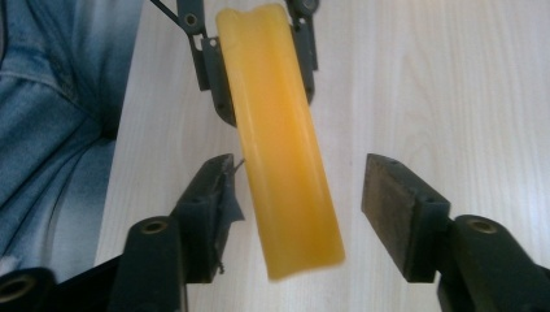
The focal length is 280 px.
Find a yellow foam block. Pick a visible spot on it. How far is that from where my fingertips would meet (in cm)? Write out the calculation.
Where the fingertips would meet: pixel (296, 172), depth ≈ 11.2 cm
Yellow foam block: pixel (298, 230), depth ≈ 10.6 cm
Forward = object depth - fingertip depth = 10.6 - 11.2 = -0.6 cm
Right of the fingertips ≈ 0.0 cm
Down from the fingertips ≈ 2.1 cm
Straight-line distance = √(forward² + right² + down²) = √((-0.6)² + 0.0² + 2.1²) = 2.2 cm
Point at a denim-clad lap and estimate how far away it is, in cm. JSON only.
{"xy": [71, 35], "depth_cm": 25.0}
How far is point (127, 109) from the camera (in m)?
0.219
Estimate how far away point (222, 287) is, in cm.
21.0
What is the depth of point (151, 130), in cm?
22.0
